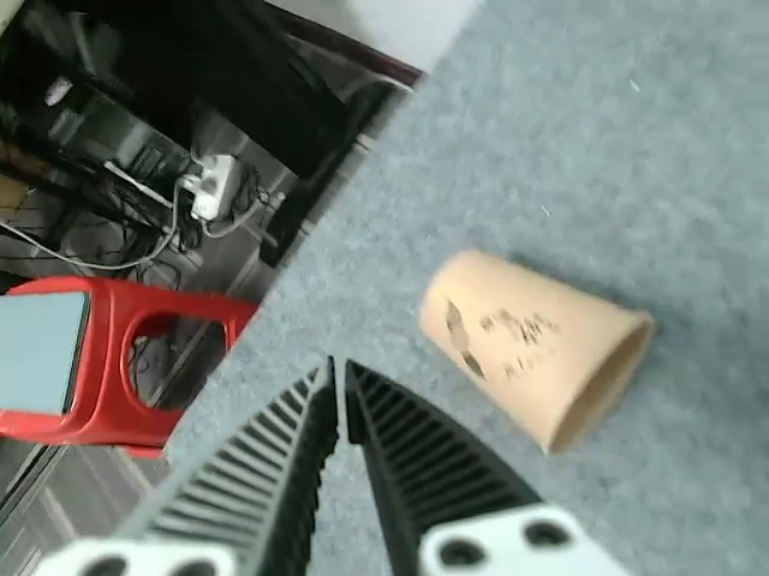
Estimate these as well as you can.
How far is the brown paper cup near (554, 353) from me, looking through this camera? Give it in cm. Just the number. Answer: 22.1
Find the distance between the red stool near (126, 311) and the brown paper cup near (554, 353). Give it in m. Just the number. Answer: 0.962
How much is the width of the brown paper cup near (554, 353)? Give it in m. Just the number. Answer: 0.061
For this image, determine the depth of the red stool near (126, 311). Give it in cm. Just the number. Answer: 101.2
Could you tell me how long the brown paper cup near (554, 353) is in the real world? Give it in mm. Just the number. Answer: 103
